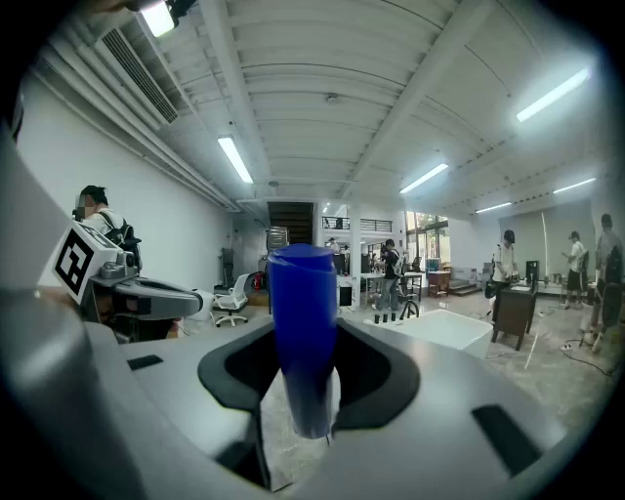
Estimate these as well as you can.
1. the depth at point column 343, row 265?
12.4 feet
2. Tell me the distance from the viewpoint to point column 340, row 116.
4.8 feet
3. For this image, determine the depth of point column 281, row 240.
12.4 feet
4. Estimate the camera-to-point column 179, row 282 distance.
7.2 feet
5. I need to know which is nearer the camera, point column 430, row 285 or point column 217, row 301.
Point column 217, row 301
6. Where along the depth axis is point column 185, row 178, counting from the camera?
6.8 feet
